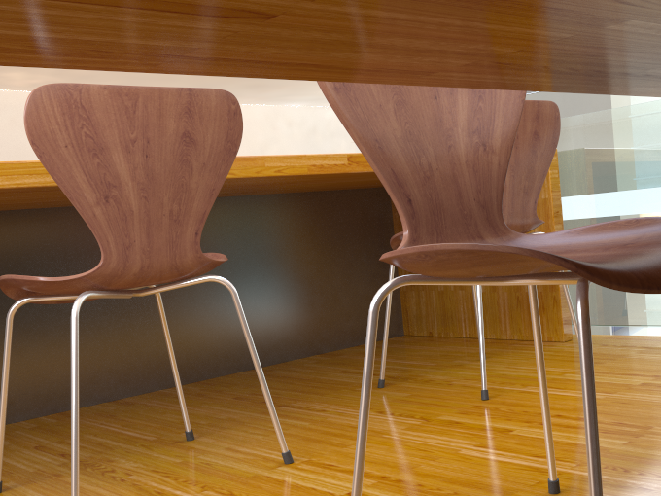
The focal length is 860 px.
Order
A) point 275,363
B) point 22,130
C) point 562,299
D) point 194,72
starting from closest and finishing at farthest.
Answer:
point 194,72
point 562,299
point 275,363
point 22,130

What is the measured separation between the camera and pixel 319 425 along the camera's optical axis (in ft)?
6.19

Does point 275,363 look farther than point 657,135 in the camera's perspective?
Yes

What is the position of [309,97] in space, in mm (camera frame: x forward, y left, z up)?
(12787, 297, 2194)

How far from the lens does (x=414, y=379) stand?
2.30m

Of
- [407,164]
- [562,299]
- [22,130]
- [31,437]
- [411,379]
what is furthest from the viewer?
[22,130]

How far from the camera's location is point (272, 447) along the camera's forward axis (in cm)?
174

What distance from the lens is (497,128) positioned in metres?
1.17

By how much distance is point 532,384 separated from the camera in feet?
6.78

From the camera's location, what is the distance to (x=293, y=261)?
9.52ft

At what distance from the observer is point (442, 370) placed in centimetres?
240

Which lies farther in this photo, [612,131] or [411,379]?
[612,131]

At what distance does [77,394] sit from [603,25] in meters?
1.04

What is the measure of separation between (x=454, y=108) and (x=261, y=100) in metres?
11.7

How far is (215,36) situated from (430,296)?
2583 millimetres

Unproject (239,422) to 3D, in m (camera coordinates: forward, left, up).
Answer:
(2.01, 0.21, -0.41)

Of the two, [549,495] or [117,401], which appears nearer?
[549,495]

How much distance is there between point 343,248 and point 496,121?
189 centimetres

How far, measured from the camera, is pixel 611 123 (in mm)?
2608

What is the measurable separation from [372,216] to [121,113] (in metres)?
1.78

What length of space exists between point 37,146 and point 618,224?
87 centimetres

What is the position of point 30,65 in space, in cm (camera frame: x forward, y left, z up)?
(59, 20, 12)

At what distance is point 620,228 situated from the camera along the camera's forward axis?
1.11 meters
